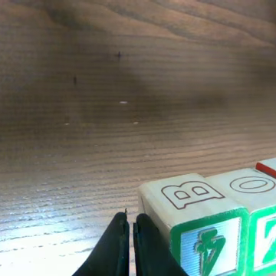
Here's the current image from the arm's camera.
The spot at pixel (233, 159) and the spot at pixel (107, 41): which one is nearer to the camera?
(A) the spot at pixel (107, 41) (B) the spot at pixel (233, 159)
=> A
The green-faced end block at (208, 241) and the spot at pixel (249, 76): which one is nearer to the camera?
(A) the spot at pixel (249, 76) (B) the green-faced end block at (208, 241)
=> B
The spot at pixel (65, 29) and the spot at pixel (241, 165): which one is nearer to the camera?
(A) the spot at pixel (65, 29) (B) the spot at pixel (241, 165)
=> A
How far is the spot at pixel (118, 189) from me, looking through this camera?
(A) 14.7 in (B) 5.0 in (C) 10.2 in (D) 7.2 in
=> D
